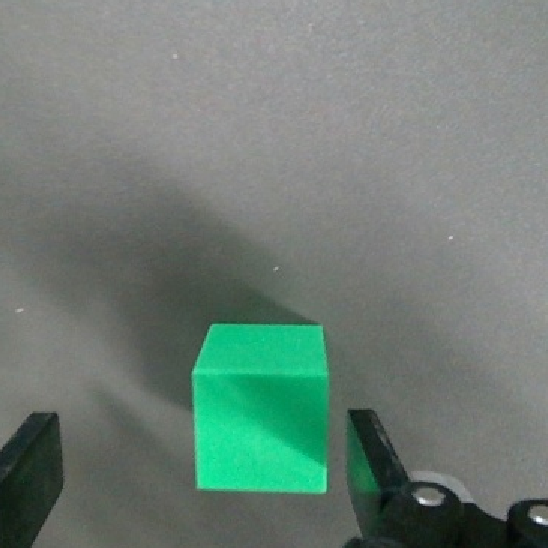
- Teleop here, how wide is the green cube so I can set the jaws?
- The green cube measures 3.4 cm across.
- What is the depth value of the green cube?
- The z-distance from the camera to the green cube is 14.8 cm.
